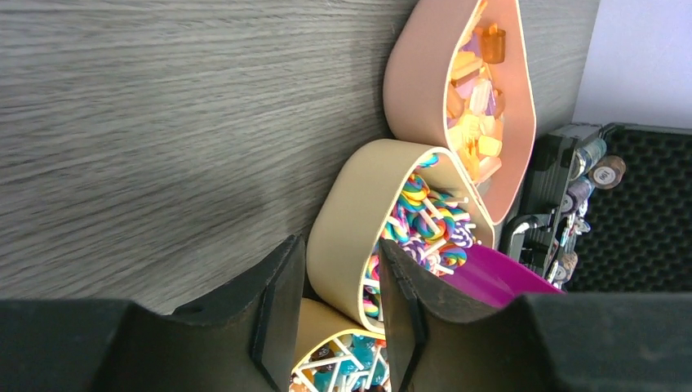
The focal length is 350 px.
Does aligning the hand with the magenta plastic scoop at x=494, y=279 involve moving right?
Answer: yes
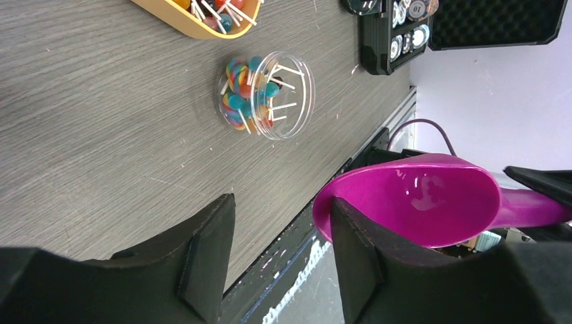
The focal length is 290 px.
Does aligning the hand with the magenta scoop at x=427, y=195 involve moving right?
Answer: yes
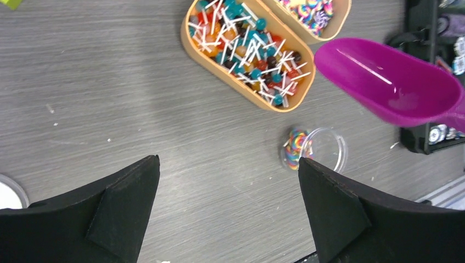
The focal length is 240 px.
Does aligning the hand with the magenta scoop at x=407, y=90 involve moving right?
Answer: yes
